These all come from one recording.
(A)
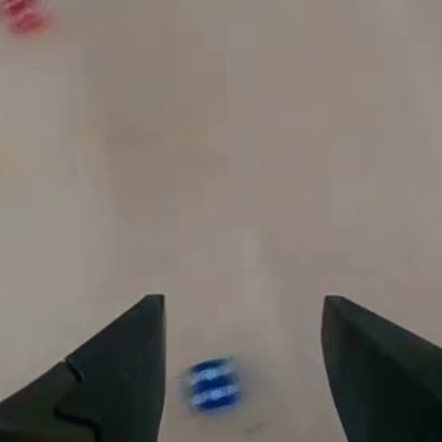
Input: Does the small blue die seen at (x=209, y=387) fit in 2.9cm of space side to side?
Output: Yes
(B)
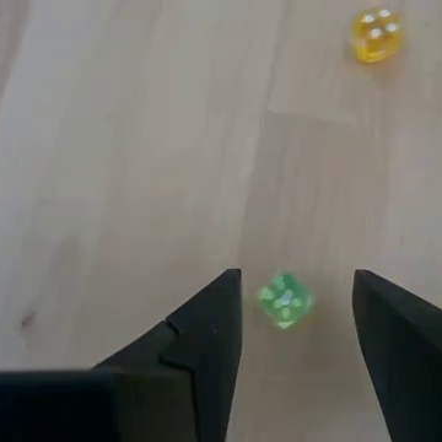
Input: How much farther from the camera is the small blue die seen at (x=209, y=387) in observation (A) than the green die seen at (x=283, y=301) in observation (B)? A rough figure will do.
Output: 3cm
